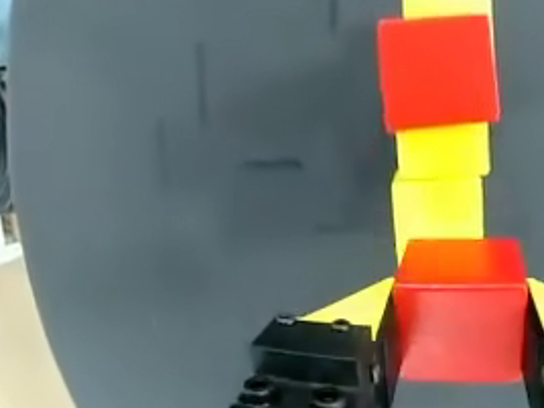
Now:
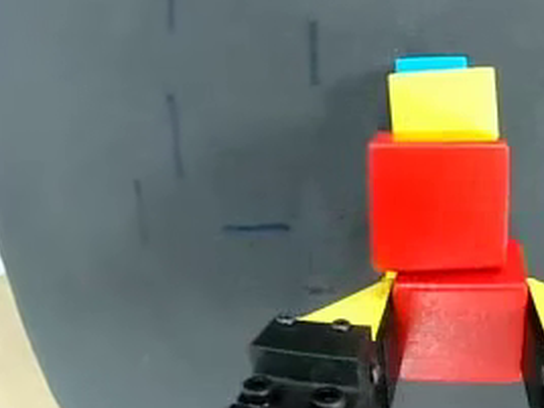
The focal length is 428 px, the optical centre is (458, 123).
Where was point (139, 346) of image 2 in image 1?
[145, 295]
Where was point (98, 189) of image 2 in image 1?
[120, 137]
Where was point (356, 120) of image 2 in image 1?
[370, 70]
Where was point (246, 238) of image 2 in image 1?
[260, 181]
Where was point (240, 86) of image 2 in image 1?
[265, 38]
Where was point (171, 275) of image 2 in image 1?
[184, 219]
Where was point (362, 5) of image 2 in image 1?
out of view
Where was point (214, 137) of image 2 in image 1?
[237, 84]
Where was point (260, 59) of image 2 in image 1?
[285, 15]
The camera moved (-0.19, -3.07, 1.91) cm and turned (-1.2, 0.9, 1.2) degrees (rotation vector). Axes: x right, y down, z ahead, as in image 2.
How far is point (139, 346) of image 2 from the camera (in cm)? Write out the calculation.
Same point in image 1: (145, 295)
Lens distortion: too large to triangulate
Depth ≈ 19.4 cm
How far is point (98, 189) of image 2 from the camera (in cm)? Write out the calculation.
Same point in image 1: (120, 137)
Lens distortion: too large to triangulate
Depth ≈ 18.7 cm
